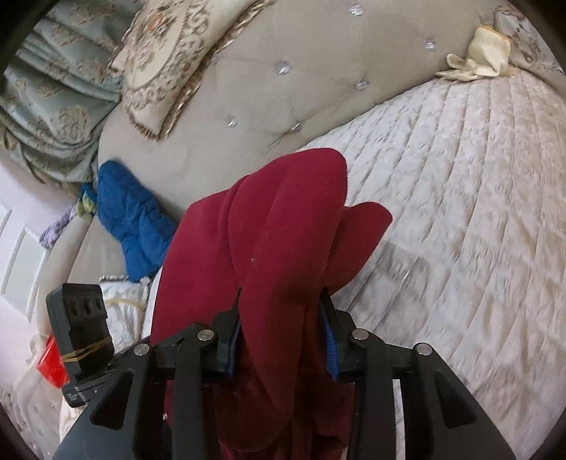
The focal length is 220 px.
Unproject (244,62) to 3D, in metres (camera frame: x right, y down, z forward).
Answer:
(-0.067, -0.297, 0.278)

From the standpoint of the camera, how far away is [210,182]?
0.545 metres

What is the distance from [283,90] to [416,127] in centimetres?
22.2

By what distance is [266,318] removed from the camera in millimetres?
81

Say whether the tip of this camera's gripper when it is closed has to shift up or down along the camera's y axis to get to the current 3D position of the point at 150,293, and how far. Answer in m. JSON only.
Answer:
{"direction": "down", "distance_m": 0.192}

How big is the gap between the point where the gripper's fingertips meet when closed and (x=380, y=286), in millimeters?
83

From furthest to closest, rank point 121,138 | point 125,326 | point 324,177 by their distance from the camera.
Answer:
1. point 125,326
2. point 121,138
3. point 324,177

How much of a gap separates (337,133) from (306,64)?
0.419 feet

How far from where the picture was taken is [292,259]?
8.7 cm

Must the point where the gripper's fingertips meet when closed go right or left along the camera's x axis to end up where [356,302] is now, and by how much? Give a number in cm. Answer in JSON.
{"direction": "right", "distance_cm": 6.0}

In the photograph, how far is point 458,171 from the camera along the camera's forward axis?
143 millimetres

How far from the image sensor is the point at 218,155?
46.1 cm

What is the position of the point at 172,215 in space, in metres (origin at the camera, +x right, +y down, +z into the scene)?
(-0.393, -0.077, 0.699)

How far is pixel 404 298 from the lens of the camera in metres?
0.141

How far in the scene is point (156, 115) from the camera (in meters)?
0.382

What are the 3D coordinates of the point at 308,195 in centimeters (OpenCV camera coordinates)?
(1.0, -1.7, 9.0)

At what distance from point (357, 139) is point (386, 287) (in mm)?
214

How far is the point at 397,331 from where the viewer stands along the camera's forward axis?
132 mm

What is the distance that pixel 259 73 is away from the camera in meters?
0.288

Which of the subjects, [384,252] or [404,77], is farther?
[404,77]

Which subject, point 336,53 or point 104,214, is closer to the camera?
point 336,53

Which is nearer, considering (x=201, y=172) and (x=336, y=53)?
(x=336, y=53)

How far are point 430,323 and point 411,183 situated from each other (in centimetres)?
13.0

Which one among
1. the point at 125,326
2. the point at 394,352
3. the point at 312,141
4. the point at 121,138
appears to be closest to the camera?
the point at 394,352

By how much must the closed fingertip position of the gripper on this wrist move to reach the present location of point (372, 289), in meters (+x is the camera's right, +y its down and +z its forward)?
(0.071, 0.007, 0.036)

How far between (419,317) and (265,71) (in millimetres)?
389

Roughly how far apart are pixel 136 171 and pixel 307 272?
73.7cm
